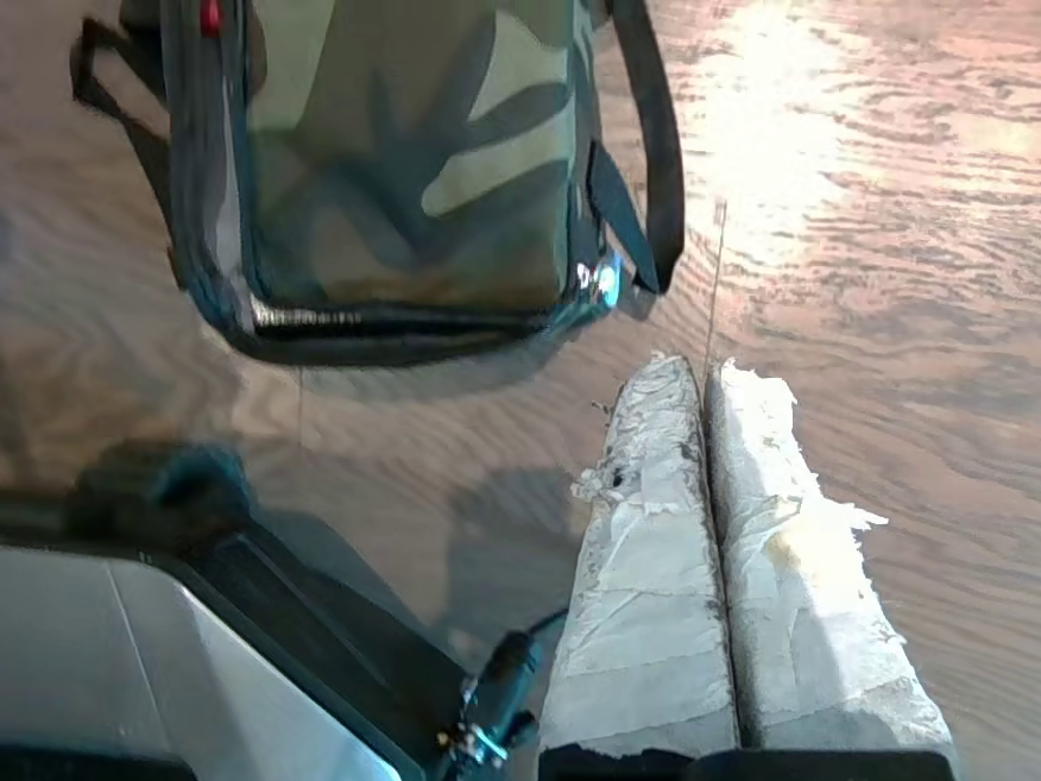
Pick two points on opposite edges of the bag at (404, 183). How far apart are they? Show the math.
Real span ≈ 36.7 cm
Endpoints: (150, 183), (682, 183)
Span in pixels = 682 - 150 = 532 px
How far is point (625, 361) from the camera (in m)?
0.544
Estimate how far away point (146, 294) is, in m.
0.541
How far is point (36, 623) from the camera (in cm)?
33.2
